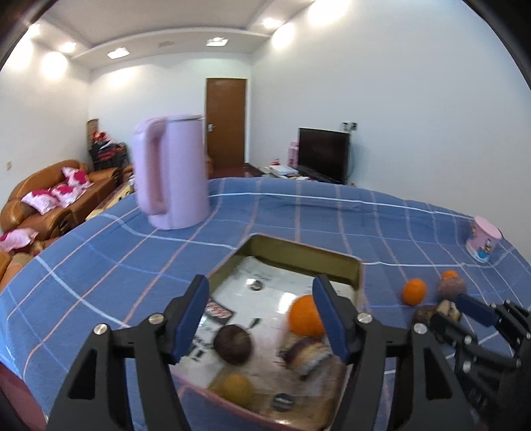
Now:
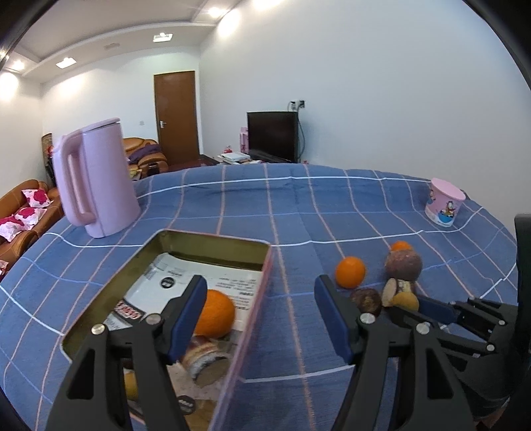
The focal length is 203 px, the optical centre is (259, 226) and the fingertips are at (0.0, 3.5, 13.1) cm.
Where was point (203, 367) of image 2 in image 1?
[317, 363]
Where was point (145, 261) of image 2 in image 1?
[234, 261]
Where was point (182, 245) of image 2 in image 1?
[272, 251]
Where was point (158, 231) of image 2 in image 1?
[252, 234]
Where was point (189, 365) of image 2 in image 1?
[303, 362]
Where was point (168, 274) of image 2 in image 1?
[255, 277]
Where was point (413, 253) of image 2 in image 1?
[461, 281]
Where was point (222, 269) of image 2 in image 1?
[309, 278]
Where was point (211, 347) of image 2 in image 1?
[321, 346]
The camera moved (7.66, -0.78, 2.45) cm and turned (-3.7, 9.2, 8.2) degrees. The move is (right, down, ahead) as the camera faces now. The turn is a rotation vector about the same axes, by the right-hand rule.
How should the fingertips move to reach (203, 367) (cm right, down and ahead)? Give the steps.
Match in image 1: (317, 363)
Lens distortion: too large to triangulate
Depth: about 11.1 cm
Right of the camera: about -3.9 cm
Down from the camera: about 9.7 cm
Offset = (right, down, depth) - fingertips = (-3.9, 9.7, 11.1) - (0.0, 3.5, 13.1) = (-3.9, 6.2, -2.0) cm
Between the fingers? no
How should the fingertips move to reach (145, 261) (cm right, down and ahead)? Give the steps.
Match in image 1: (234, 261)
Lens distortion: too large to triangulate
Depth: about 21.7 cm
Right of the camera: about -13.9 cm
Down from the camera: about 4.2 cm
Offset = (right, down, depth) - fingertips = (-13.9, 4.2, 21.7) - (0.0, 3.5, 13.1) = (-13.9, 0.7, 8.6) cm
Between the fingers? no
